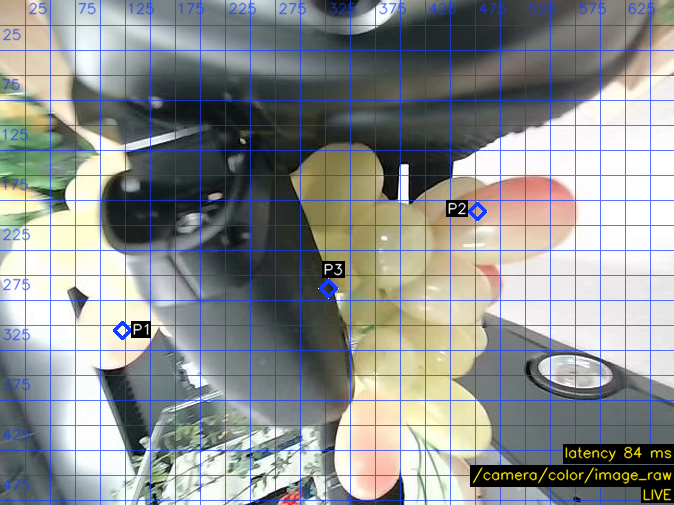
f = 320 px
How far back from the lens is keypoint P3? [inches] 3.3 inches
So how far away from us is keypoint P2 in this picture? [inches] 3.5 inches
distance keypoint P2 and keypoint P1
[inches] 4.2 inches
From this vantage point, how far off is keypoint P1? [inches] 3.5 inches
